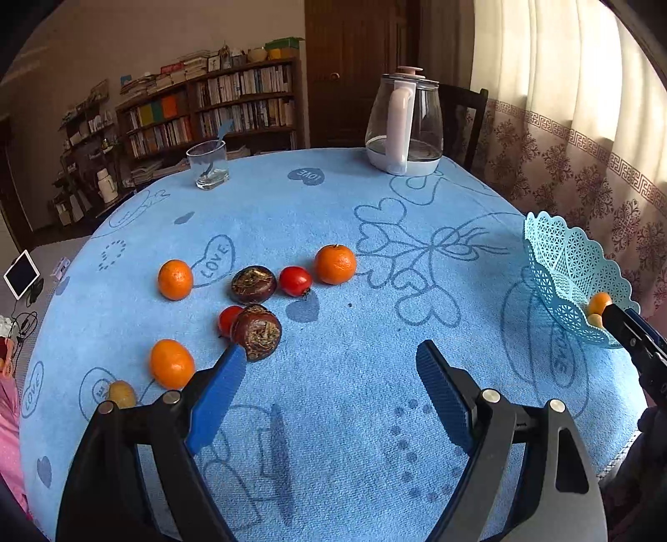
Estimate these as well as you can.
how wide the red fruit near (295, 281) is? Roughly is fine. Approximately 0.03 meters
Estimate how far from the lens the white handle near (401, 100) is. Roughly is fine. Approximately 0.30 meters
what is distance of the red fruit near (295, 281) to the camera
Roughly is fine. Approximately 0.22 meters
